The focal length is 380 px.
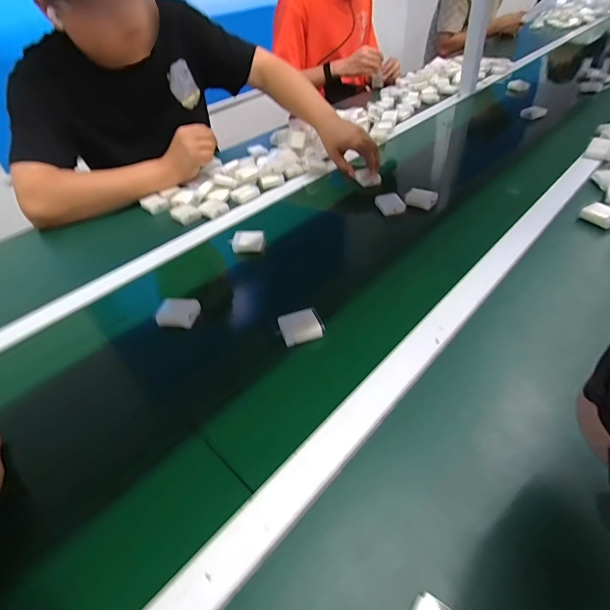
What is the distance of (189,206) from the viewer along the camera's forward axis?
716mm

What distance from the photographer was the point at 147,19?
0.722 m

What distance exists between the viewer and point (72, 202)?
28.84 inches

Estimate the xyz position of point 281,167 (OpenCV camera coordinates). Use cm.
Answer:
(-4.9, -28.8, 79.1)

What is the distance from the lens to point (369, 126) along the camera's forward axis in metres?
0.990

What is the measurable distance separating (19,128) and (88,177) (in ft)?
0.589

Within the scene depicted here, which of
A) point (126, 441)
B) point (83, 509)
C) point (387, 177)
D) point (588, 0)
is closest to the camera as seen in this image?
point (83, 509)

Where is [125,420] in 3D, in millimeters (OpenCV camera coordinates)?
(-214, 138, 448)

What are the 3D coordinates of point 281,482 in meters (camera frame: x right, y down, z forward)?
(-0.022, 0.163, 0.345)

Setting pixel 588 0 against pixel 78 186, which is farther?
pixel 588 0

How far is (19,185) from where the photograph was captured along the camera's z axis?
71.2cm

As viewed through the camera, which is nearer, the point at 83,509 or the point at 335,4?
the point at 83,509

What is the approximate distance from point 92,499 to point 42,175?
2.086 ft

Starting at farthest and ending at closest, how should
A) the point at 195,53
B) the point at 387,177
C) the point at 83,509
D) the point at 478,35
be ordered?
the point at 387,177 → the point at 478,35 → the point at 195,53 → the point at 83,509

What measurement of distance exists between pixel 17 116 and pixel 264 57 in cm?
53.8

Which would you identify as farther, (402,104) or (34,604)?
(402,104)

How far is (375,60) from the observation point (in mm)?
1192

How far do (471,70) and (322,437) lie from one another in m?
1.189

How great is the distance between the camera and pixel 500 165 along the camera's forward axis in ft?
5.093

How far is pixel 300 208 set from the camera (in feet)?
2.756

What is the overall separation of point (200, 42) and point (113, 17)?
28.3 centimetres

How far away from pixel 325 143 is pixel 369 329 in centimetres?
40.3

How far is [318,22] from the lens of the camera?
4.151ft
